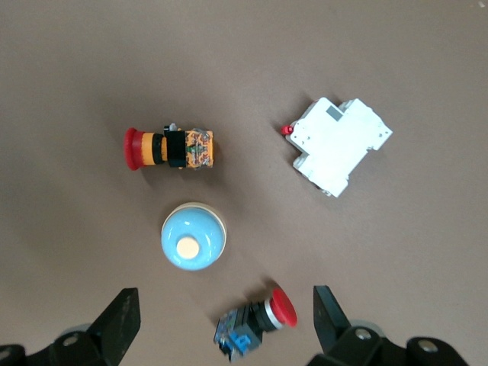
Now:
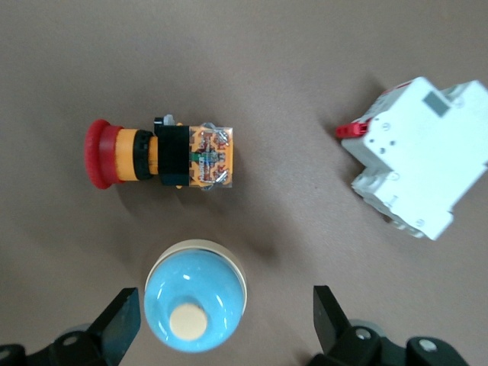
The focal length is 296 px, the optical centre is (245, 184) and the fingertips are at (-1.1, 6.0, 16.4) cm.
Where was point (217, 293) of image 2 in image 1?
[206, 232]
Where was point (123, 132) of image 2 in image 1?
[145, 135]
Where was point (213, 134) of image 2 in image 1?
[200, 135]
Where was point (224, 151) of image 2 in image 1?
[207, 145]
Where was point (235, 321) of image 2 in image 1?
[218, 252]
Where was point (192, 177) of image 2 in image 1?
[188, 161]
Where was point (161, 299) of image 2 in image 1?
[171, 235]
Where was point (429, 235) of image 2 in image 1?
[334, 194]
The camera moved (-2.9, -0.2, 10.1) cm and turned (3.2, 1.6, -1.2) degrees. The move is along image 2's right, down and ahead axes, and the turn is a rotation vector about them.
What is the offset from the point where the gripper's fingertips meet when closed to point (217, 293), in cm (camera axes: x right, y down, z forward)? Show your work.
In image 1: (206, 232)
Lens distortion: small
Without the rotation = (206, 232) rotated by (-3.2, -1.6, 1.2) degrees = (196, 248)
Disparity in y = 248 − 293 = -45 px
Pixels from centre = 248 − 184 = 64 px
Depth = (focal length × move down − pixels from centre × move ahead) / disparity = (296 × (-0.2) − 64 × 10.1) / (-45) = (-59.2 − 646.4) / (-45) = -705.6 / (-45) = 15.7 cm
Right of the camera = (x − centre x) × depth / focal length = (217 − 245) × 15.7 / 296 = -1.5 cm
Down from the camera = (y − centre y) × depth / focal length = (293 − 184) × 15.7 / 296 = 5.8 cm
Offset = (right, down, depth) − fingertips = (-1.5, 5.8, 15.7) − (-1.1, 6.0, 16.4) = (-0.4, -0.2, -0.7) cm
Would the fingertips close on that exact spot? yes
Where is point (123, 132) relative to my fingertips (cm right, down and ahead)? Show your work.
In image 1: (145, 135)
Lens distortion: small, but the point shifts too little to triangulate reliably
Depth by eye ≈ 15.6 cm
Right of the camera = (x − centre x) × depth / focal length = (123 − 245) × 15.6 / 296 = -6.4 cm
Down from the camera = (y − centre y) × depth / focal length = (132 − 184) × 15.6 / 296 = -2.7 cm
Offset = (right, down, depth) − fingertips = (-6.4, -2.7, 15.6) − (-1.1, 6.0, 16.4) = (-5.3, -8.7, -0.8) cm
Would the fingertips close on that exact spot? no
